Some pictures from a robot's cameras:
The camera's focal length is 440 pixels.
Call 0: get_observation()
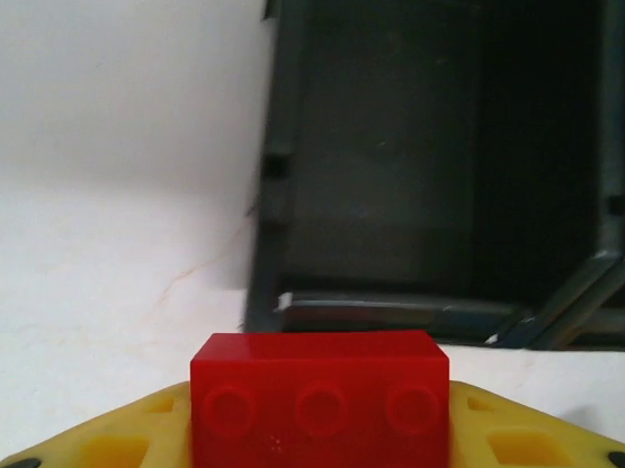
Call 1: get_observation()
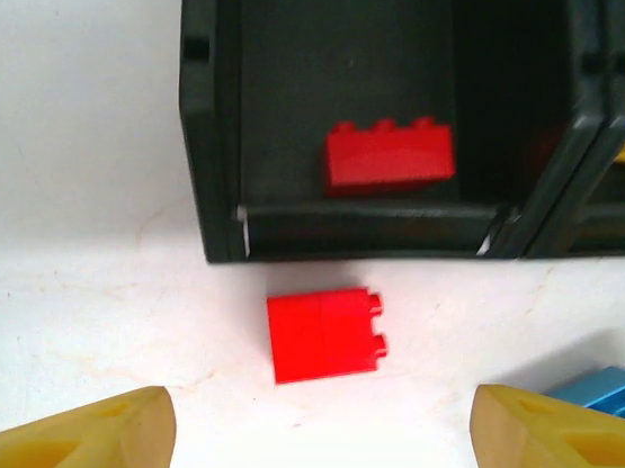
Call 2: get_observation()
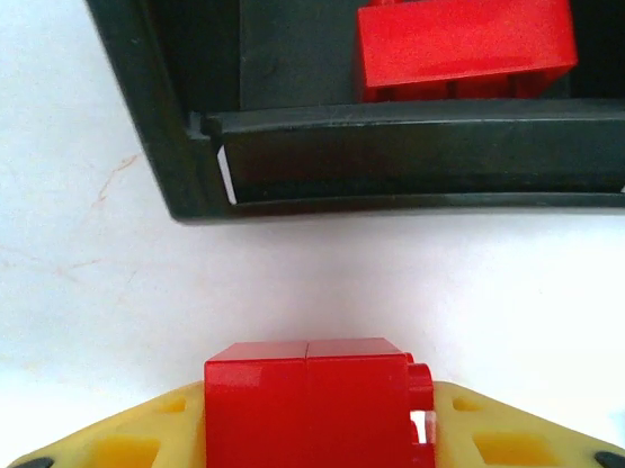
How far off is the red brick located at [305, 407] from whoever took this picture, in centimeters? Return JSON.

{"estimate_cm": 7.8}

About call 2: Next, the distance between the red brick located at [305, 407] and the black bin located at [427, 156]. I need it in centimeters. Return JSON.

{"estimate_cm": 5.6}

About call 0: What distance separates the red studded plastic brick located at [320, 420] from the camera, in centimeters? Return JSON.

{"estimate_cm": 7.7}

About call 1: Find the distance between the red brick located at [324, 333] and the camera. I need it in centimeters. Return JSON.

{"estimate_cm": 16.0}

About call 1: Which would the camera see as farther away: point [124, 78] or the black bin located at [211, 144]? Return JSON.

{"estimate": "point [124, 78]"}

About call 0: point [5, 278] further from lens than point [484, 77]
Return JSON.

{"estimate": false}

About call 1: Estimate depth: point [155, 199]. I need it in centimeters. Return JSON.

{"estimate_cm": 18.9}

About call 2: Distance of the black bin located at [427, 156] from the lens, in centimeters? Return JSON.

{"estimate_cm": 9.5}

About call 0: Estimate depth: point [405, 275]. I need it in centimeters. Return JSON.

{"estimate_cm": 20.8}

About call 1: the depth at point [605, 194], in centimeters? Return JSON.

{"estimate_cm": 20.8}

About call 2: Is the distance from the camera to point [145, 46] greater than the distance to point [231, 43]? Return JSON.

{"estimate": false}

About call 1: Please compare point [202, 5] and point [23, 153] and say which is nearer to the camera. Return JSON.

{"estimate": "point [202, 5]"}

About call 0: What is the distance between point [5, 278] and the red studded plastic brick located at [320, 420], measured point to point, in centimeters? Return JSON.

{"estimate_cm": 16.1}

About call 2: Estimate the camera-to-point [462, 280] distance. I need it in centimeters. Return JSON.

{"estimate_cm": 12.8}

